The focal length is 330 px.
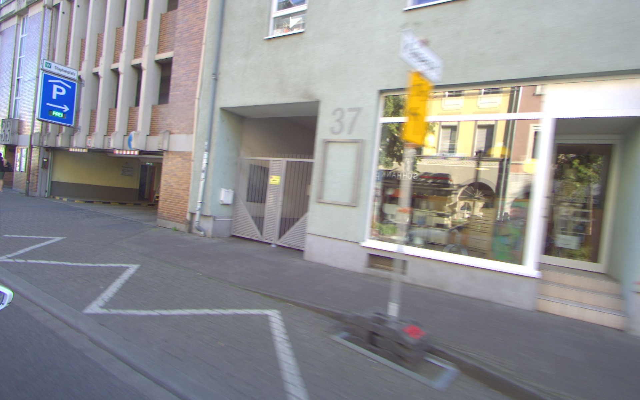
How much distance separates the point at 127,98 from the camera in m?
10.9

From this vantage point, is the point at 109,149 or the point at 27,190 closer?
the point at 109,149

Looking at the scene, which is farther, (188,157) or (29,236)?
(188,157)

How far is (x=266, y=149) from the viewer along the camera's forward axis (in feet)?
32.7

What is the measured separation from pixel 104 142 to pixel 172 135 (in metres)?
4.02

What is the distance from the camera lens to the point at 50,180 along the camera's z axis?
581 inches

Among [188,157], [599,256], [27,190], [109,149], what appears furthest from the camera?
[27,190]

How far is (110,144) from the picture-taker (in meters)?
11.3

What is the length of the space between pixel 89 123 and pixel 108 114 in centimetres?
134

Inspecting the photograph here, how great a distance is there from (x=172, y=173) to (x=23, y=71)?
1275 centimetres

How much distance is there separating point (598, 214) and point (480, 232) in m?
2.00

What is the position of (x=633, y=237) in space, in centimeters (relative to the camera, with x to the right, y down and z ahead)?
(429, 37, 452)

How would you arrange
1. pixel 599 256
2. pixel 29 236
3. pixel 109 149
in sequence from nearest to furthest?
pixel 599 256 → pixel 29 236 → pixel 109 149

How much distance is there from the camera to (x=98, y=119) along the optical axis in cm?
1145

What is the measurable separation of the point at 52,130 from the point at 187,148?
28.9 ft

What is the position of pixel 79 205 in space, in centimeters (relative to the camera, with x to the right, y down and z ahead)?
(-988, -15, 1345)

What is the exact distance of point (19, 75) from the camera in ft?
53.4

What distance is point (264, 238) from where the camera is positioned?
8.28 metres

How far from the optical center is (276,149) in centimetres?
1040

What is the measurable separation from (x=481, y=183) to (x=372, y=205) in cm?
788

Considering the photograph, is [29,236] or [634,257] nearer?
[634,257]

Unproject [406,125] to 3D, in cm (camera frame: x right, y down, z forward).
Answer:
(77, -73, 298)

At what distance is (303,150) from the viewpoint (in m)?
11.6
